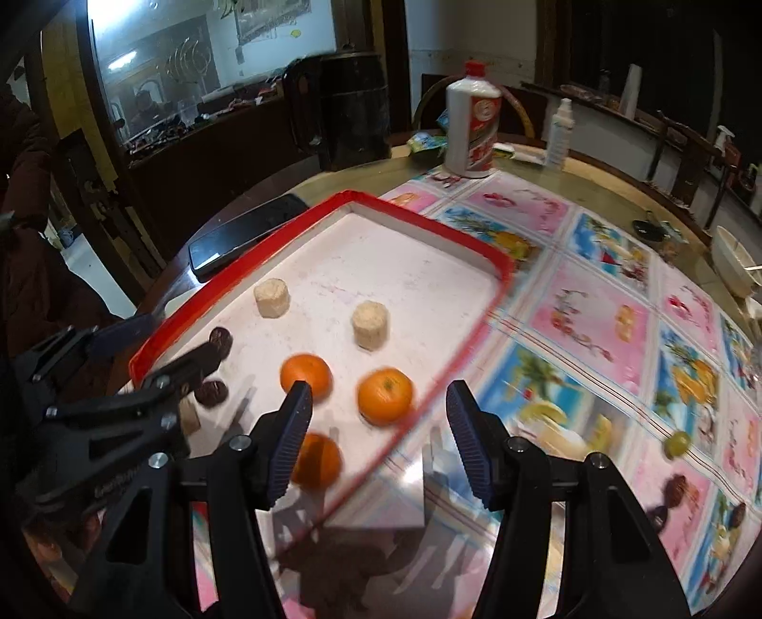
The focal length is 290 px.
Which way, rightward or leftward in the camera's view, must the orange at pixel (385, 394) be slid to knock into the dark fruit at pixel (210, 394)?
(A) leftward
(B) rightward
Answer: (A) leftward
If you stuck a marker halfway between the orange at pixel (385, 394) and the dark fruit at pixel (210, 394), which side of the marker would the dark fruit at pixel (210, 394) be on, left or right?
(A) left
(B) right
Answer: (A) left
